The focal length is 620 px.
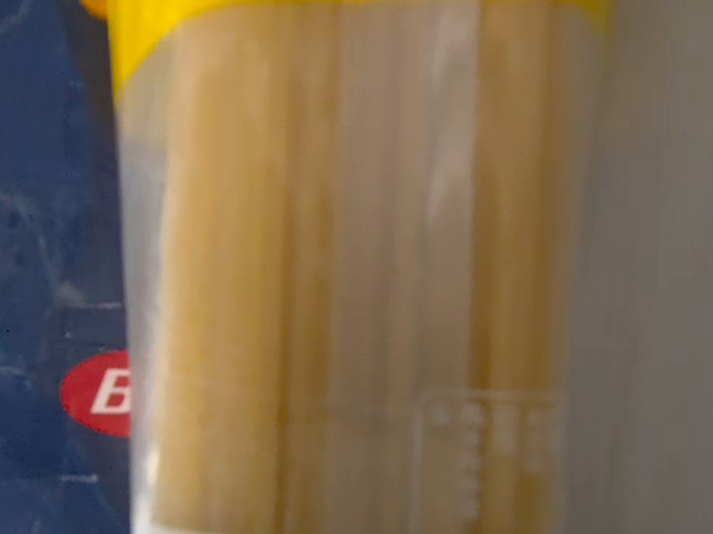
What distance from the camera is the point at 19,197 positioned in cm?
8.7

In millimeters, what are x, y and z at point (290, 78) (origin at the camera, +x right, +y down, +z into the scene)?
(-6, -16, 60)

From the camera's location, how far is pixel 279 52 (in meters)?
0.060

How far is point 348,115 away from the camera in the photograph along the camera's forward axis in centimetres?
6.1

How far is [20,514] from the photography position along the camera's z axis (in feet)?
0.300

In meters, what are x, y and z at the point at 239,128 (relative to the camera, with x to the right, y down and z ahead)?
(-0.011, -0.012, 0.060)

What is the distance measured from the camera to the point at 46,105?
0.290 feet

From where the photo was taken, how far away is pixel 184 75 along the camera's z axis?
0.061m

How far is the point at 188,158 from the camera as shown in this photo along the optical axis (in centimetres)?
6.0

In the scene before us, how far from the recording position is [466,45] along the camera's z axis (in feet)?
0.201

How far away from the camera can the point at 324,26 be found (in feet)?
0.199
